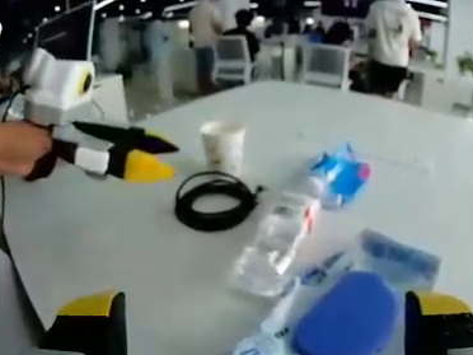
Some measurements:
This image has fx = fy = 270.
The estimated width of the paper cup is 59 mm.
